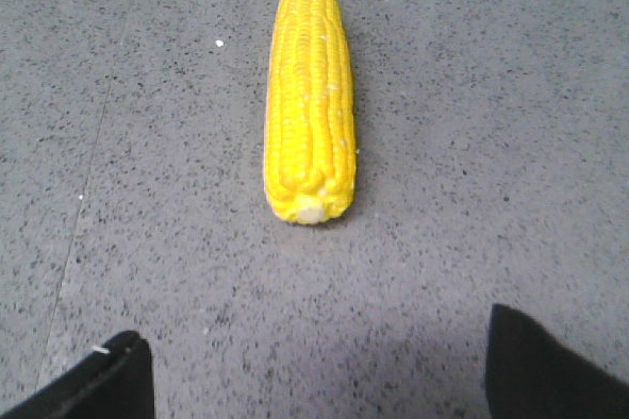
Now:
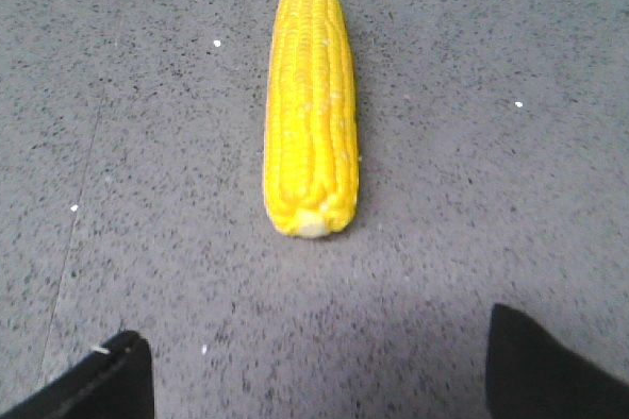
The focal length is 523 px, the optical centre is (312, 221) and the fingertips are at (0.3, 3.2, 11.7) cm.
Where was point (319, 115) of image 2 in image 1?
[318, 104]
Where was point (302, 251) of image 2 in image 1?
[302, 238]
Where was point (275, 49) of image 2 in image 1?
[275, 45]
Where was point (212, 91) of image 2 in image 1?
[214, 88]
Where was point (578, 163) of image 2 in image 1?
[569, 155]
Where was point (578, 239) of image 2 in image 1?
[569, 227]
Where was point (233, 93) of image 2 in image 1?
[234, 89]
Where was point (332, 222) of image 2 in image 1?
[330, 207]
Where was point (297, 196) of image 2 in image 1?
[296, 180]
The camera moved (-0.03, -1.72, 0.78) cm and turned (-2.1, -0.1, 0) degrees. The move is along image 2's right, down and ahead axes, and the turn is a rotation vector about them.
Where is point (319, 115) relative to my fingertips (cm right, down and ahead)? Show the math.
In image 1: (318, 104)
Lens distortion: small
Corrected for the turn = (318, 104) rotated by (2.1, 0.1, 0) degrees = (319, 84)
Parallax in y = 84 - 115 = -31 px
Pixels from centre = 84 - 221 = -137 px
Depth = (focal length × move down - pixels from centre × move ahead) / parallax = (523 × (-1.72) - (-137) × 0.78) / (-31) = (-899.56 - (-106.86)) / (-31) = -792.7 / (-31) = 25.6 cm
Right of the camera = (x - centre x) × depth / focal length = (319 - 312) × 25.6 / 523 = 0.3 cm
Down from the camera = (y - centre y) × depth / focal length = (115 - 221) × 25.6 / 523 = -5.2 cm
From the fingertips = (right, down, depth) - fingertips = (0.3, -5.2, 25.6) - (0.3, 3.2, 11.7) = (0.0, -8.4, 13.9) cm
Is that point where the fingertips would close? no
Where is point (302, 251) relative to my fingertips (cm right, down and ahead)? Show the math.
In image 1: (302, 238)
Lens distortion: small
Corrected for the turn = (302, 238) rotated by (2.1, 0.1, 0) degrees = (303, 219)
Parallax in y = 219 - 251 = -32 px
Pixels from centre = 219 - 221 = -2 px
Depth = (focal length × move down - pixels from centre × move ahead) / parallax = (523 × (-1.72) - (-2) × 0.78) / (-32) = (-899.56 - (-1.56)) / (-32) = -898 / (-32) = 28.1 cm
Right of the camera = (x - centre x) × depth / focal length = (302 - 312) × 28.1 / 523 = -0.5 cm
Down from the camera = (y - centre y) × depth / focal length = (251 - 221) × 28.1 / 523 = 1.6 cm
From the fingertips = (right, down, depth) - fingertips = (-0.5, 1.6, 28.1) - (0.3, 3.2, 11.7) = (-0.8, -1.6, 16.4) cm
Is that point where the fingertips would close? no
